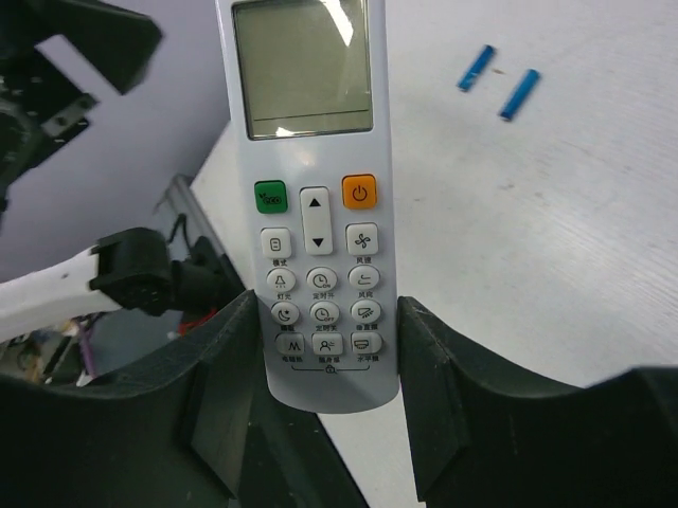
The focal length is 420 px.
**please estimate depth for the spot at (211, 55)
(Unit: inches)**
26.0 in

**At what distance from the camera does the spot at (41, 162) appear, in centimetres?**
25.3 cm

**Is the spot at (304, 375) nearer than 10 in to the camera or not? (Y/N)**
Y

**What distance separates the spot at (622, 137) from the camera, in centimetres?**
28.5 cm

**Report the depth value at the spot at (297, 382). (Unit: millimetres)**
142 mm

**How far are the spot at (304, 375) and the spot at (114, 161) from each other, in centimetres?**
67.3 cm

